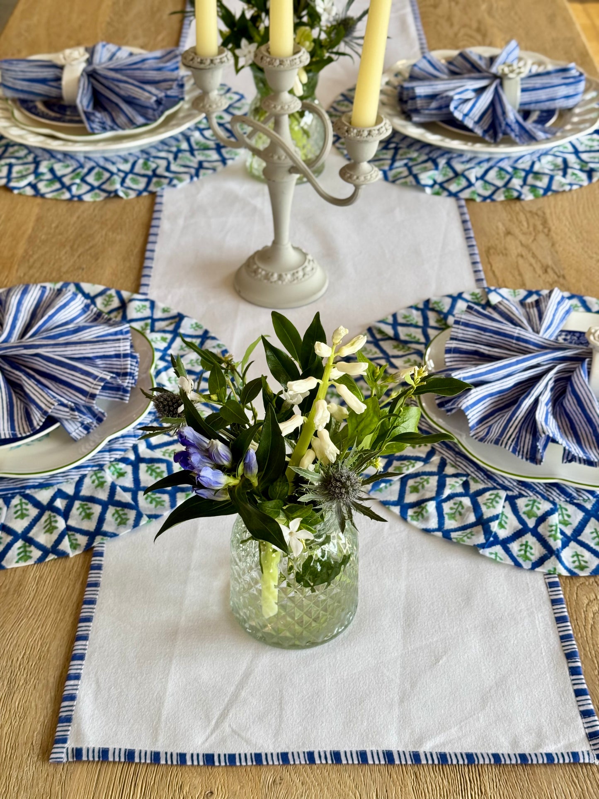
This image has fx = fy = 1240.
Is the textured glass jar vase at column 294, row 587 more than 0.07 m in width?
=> Yes.
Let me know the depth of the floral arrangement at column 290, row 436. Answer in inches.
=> 36.7 in.
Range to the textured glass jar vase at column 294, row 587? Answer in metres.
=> 0.969 m.
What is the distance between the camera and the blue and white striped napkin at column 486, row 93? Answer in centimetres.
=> 147.2 cm.
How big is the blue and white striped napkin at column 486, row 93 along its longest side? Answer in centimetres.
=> 21.9 cm.
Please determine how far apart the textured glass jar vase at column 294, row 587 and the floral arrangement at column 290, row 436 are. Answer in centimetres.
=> 12.4 cm.
